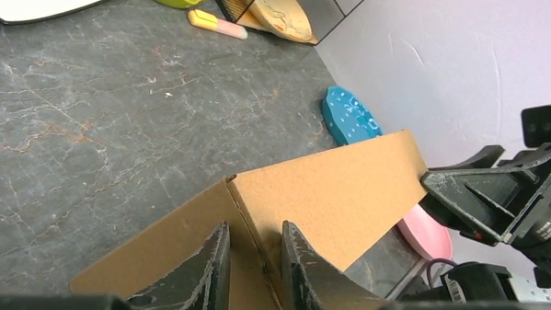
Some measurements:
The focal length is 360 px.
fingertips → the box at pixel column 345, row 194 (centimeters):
7.7
